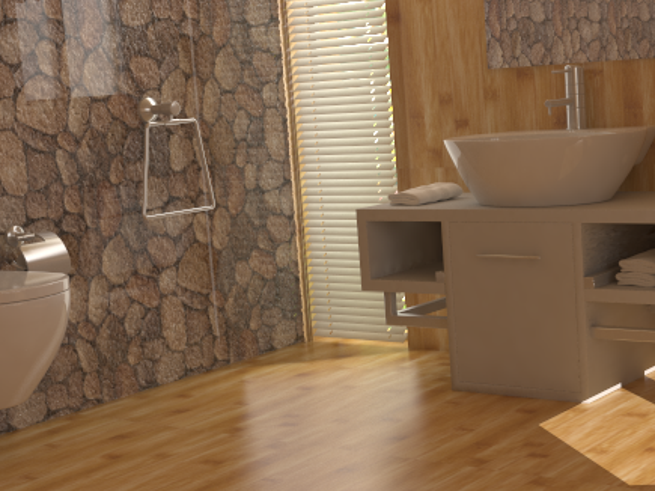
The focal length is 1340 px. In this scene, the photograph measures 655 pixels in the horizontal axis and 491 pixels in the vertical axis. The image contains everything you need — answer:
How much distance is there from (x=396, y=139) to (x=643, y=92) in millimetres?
971

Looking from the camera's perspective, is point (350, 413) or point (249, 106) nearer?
point (350, 413)

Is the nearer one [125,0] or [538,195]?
[538,195]

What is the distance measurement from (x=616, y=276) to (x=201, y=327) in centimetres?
154

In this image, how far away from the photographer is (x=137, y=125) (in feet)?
14.5

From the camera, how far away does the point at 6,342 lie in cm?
346

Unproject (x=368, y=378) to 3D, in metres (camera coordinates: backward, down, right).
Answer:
(-4.41, 0.44, 0.14)

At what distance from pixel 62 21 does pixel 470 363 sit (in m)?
1.63

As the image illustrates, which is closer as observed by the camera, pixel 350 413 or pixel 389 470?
pixel 389 470

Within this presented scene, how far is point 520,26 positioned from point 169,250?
1389mm

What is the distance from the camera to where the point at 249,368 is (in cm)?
473

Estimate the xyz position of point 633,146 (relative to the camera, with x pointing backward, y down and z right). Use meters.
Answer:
(-3.90, -0.29, 0.90)

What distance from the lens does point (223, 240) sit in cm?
475

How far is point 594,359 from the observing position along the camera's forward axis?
3869mm

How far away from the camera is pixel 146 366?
14.7 feet

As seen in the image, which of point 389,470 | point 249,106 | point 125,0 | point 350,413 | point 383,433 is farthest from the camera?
point 249,106

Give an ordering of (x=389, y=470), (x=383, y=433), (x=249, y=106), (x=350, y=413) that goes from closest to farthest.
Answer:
(x=389, y=470) → (x=383, y=433) → (x=350, y=413) → (x=249, y=106)

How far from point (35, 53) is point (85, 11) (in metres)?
0.24

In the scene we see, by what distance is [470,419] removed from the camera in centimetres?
378

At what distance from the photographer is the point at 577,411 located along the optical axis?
148 inches

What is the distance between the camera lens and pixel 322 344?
5.06 meters

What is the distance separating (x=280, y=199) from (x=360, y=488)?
193 cm

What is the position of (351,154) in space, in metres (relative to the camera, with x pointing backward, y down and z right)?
(-4.88, -0.33, 0.09)
